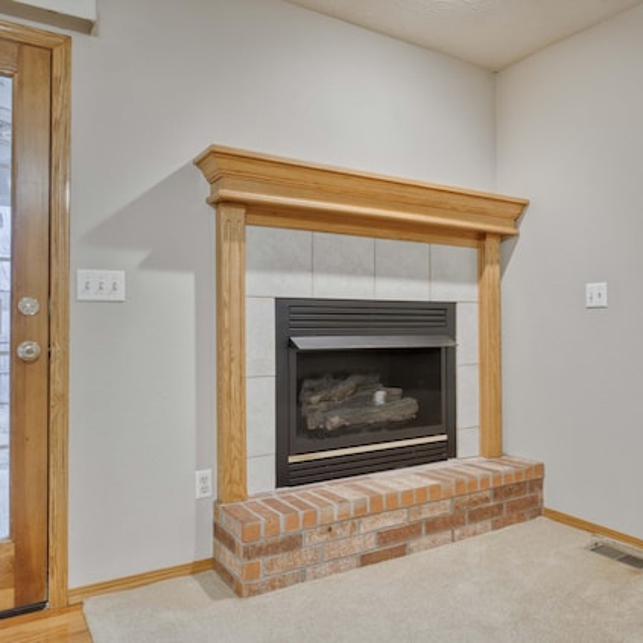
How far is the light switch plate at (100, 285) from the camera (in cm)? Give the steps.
Endpoints: (75, 285), (125, 285)
True size ≈ 19.0 cm
Size in the image = 125 − 75 = 50 px
Focal length ≈ 600 px
Depth = focal length × true size ÷ size in the image = 600 × 19.0 ÷ 50 = 228.0 cm
